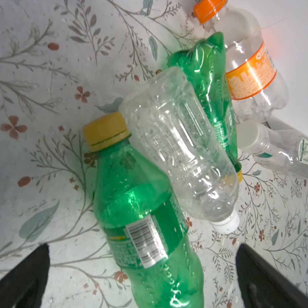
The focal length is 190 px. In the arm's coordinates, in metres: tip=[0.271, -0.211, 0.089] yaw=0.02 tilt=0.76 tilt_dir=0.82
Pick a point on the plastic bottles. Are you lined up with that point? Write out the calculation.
Plastic bottles: at (181, 154)
Spot straight below the gripper: (112, 236)
Gap right in the picture ≈ 0.053 m
Gap up in the picture ≈ 0.049 m
Picture right, in the arm's axes = (cos(yaw), sin(yaw)) = (cos(0.02), sin(0.02)) = (1.000, 0.020)
Picture up, in the arm's axes = (-sin(yaw), cos(yaw)) = (-0.020, 1.000)
Move = gap right * picture right + gap up * picture up = 0.053 * (1.000, 0.020) + 0.049 * (-0.020, 1.000) = (0.052, 0.050) m
New position = tip + move = (0.271, -0.211) + (0.052, 0.050) = (0.323, -0.161) m
Distance to move = sqrt(0.052^2 + 0.050^2) = 0.072 m
Lined up (within 0.02 m)? 0.072 >= 0.02, so no
